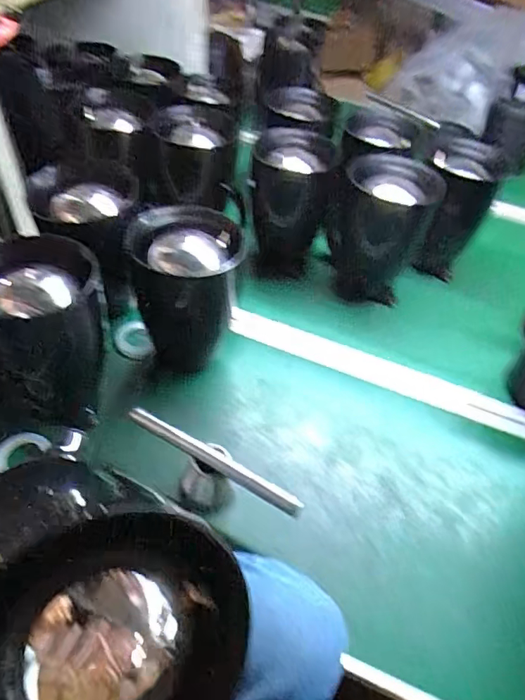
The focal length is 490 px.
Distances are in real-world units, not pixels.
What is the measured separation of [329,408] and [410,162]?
41.0cm

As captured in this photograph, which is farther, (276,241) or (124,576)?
(276,241)

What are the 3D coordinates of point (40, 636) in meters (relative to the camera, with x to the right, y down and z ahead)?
(-0.096, 0.123, 0.209)

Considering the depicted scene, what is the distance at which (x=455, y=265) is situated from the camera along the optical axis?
84.8cm

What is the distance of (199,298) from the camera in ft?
2.013

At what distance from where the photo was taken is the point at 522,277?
843mm

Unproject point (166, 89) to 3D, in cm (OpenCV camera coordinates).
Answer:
(-16.3, -44.0, 82.3)

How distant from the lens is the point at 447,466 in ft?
1.931

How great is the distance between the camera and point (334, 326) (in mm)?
937

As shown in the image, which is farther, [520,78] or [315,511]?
[520,78]

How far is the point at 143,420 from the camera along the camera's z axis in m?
0.512

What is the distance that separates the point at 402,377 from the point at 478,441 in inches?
4.97

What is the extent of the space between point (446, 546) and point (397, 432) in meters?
0.144

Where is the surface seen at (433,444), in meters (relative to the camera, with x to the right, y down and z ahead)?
(0.215, 0.119, 0.610)

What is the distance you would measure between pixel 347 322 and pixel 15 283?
59.2 centimetres

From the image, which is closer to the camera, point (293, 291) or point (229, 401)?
point (229, 401)

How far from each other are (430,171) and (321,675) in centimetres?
70.3

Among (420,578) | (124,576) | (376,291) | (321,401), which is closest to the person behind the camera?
(124,576)

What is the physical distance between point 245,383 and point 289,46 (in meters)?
1.022

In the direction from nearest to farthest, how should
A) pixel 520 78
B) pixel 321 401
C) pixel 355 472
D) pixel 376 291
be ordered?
pixel 355 472, pixel 321 401, pixel 376 291, pixel 520 78

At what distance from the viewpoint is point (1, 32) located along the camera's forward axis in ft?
2.004

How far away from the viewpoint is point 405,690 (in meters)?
0.433

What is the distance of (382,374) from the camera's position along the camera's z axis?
26.67 inches
